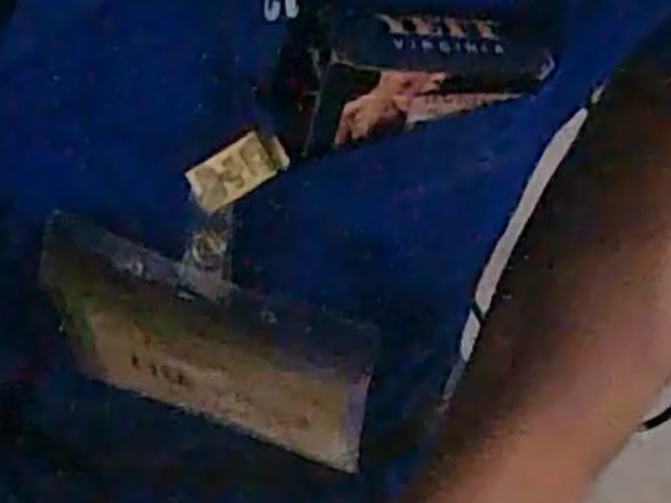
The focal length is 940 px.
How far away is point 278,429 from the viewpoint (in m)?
0.298

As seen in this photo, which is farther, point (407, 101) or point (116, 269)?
point (116, 269)

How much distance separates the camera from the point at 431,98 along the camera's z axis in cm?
21.2

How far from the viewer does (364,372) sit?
0.255 m

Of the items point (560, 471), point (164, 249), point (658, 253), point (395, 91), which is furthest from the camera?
point (658, 253)

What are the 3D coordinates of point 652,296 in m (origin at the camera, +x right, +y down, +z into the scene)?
(0.093, 0.013, 0.276)

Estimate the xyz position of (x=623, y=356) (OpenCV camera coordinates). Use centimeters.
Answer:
(8.0, 2.9, 26.0)

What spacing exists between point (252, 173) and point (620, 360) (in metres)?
0.116

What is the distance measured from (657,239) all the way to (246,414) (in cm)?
13.8

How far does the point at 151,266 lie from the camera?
0.257 m

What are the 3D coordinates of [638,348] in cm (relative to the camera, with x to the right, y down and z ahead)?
(8.5, 2.7, 26.5)

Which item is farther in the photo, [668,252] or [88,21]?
[668,252]

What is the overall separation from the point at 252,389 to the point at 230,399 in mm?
17

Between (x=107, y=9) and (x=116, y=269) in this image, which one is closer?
(x=107, y=9)

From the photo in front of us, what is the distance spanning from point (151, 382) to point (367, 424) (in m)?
0.081

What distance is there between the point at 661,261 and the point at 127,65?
0.540ft

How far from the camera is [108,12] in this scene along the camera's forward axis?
8.24 inches

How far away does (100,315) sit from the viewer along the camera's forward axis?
0.925ft

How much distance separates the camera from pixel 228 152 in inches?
8.68

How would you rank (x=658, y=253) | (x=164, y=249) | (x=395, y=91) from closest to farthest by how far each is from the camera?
(x=395, y=91) → (x=164, y=249) → (x=658, y=253)

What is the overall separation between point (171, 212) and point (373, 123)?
0.207 ft

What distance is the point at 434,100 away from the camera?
0.213 meters

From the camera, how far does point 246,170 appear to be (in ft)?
0.725
